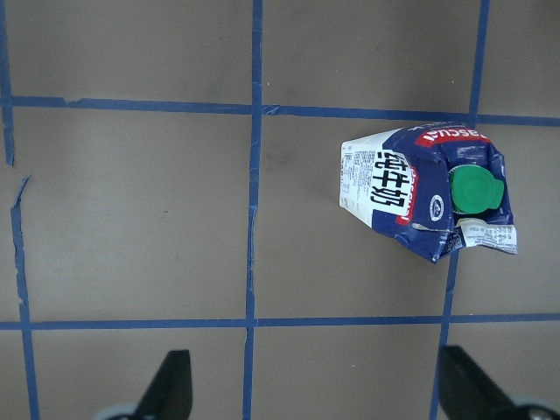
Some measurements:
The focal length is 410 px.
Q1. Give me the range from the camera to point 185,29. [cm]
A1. 40.0 centimetres

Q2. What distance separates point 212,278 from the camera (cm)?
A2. 45.5 centimetres

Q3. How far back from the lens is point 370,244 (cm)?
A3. 46.6 centimetres

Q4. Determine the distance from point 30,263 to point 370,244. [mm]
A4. 371 millimetres

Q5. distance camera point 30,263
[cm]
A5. 43.2 centimetres

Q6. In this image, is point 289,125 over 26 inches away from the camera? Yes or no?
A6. No

